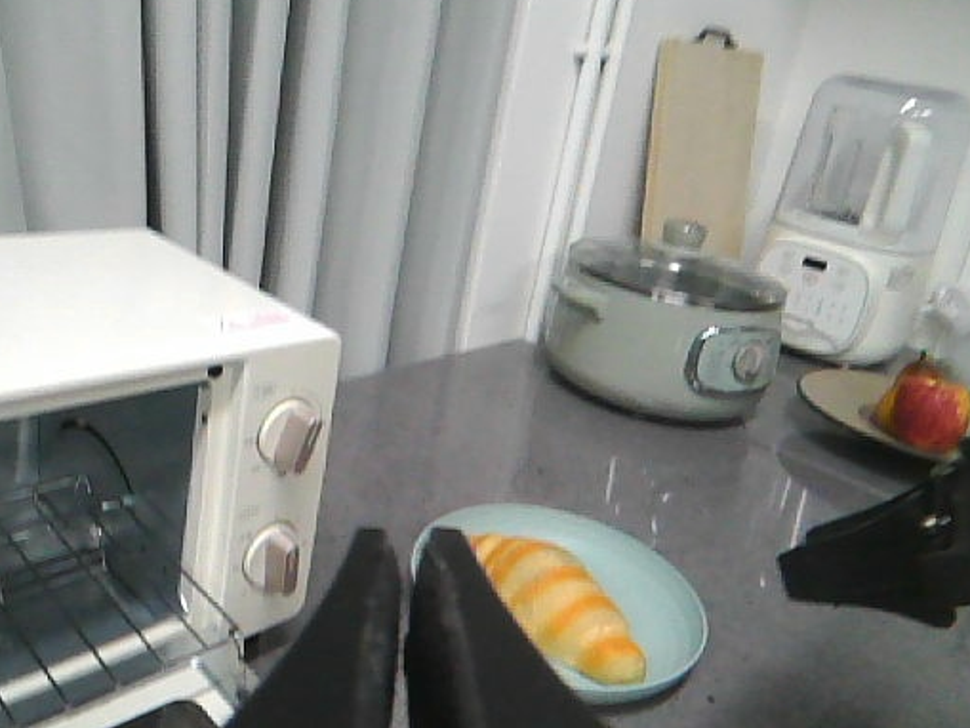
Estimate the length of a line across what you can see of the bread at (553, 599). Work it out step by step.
Actual span ≈ 13.4 cm
Edge pixels: (501, 536), (624, 684)
Apparent span = √((624 - 501)² + (684 - 536)²) = 192 px
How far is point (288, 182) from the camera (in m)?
0.846
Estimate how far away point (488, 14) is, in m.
0.967
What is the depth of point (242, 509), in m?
0.483
